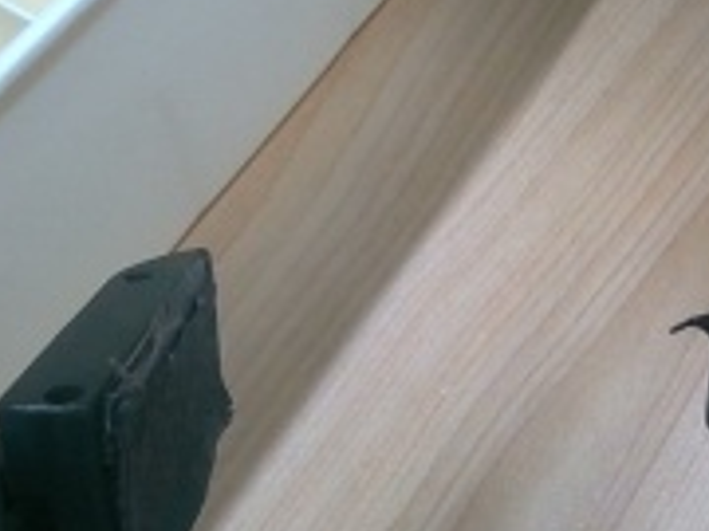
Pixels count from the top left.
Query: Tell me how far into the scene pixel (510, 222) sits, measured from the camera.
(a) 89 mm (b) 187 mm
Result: b
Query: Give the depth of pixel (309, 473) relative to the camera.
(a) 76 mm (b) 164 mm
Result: b
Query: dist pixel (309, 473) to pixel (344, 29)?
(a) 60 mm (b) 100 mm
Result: b
